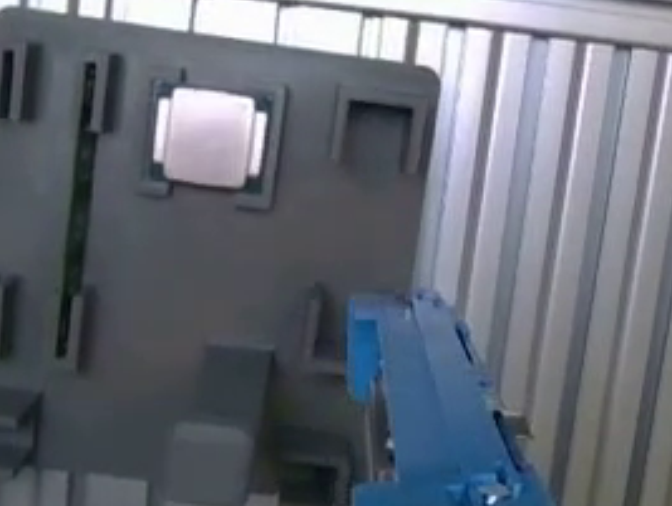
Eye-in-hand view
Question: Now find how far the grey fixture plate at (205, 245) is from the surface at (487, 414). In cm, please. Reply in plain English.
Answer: About 31.2 cm.

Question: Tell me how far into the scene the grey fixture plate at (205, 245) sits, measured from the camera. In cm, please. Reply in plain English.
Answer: Looks like 46.7 cm.

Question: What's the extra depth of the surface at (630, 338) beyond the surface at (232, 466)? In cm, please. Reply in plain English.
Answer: About 14.1 cm.

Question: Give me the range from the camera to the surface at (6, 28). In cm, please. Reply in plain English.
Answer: The camera is 44.9 cm from the surface at (6, 28).

